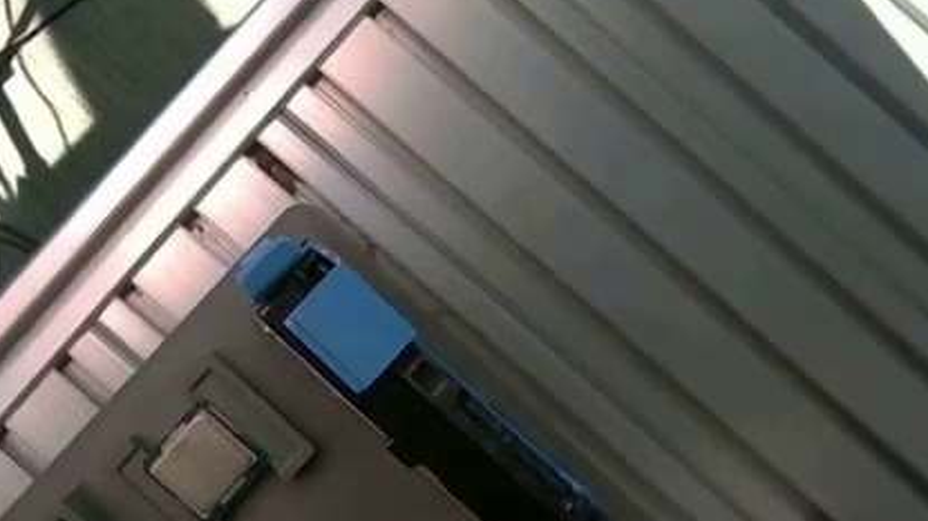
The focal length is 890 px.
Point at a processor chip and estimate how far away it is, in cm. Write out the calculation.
Position in the image: (204, 463)
Edge pixels: (171, 434), (231, 494)
Size in pixels = √((231 - 171)² + (494 - 434)²) = 85 px
True size ≈ 3.4 cm
Distance from the camera = focal length × true size / size in pixels = 890 × 3.4 / 85 = 35.6 cm
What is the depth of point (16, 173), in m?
1.211
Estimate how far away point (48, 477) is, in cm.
35.9
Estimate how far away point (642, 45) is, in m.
0.384
